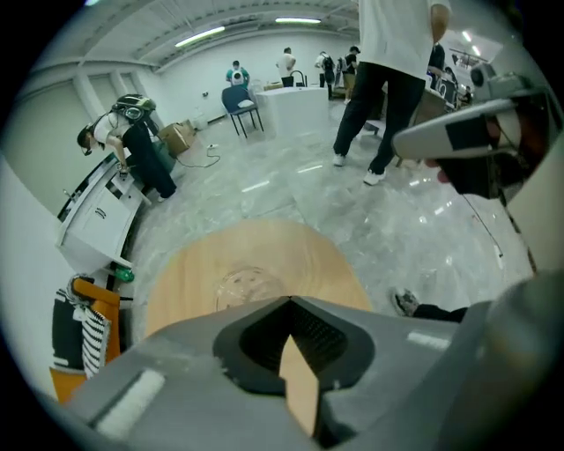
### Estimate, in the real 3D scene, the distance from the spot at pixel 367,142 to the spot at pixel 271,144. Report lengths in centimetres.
115.5 centimetres

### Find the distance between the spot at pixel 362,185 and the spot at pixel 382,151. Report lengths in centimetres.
28.8 centimetres

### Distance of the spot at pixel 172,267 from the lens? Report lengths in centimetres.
26.3 centimetres

